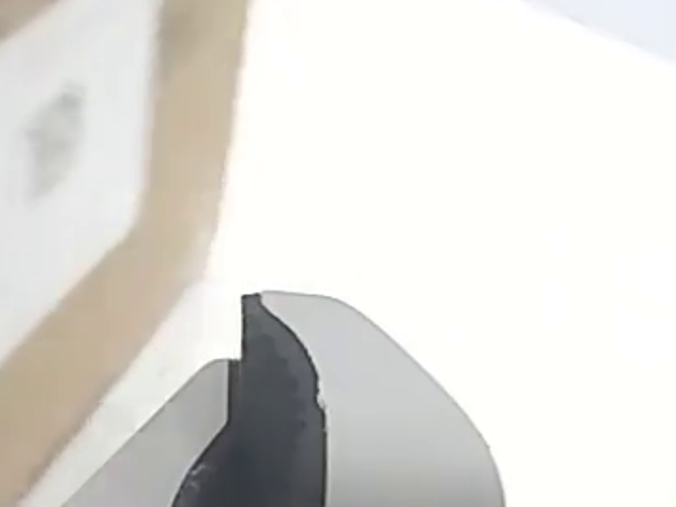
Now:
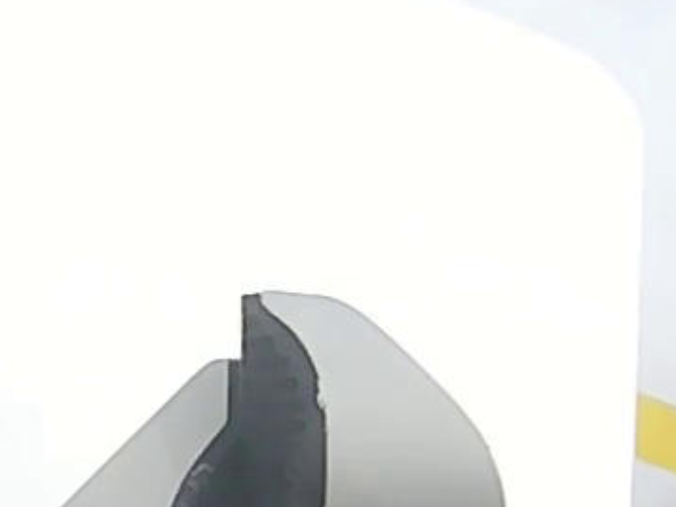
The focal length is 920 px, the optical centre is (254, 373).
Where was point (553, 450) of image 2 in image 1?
out of view
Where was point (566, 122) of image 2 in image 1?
out of view
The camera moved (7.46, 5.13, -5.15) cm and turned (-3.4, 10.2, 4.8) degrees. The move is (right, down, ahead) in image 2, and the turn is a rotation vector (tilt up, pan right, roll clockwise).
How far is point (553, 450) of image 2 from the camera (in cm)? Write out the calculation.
Same point in image 1: out of view, so can't triangulate
Estimated depth ≈ 33.7 cm
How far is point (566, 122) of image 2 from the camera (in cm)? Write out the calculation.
Same point in image 1: out of view, so can't triangulate
Estimated depth ≈ 43.3 cm
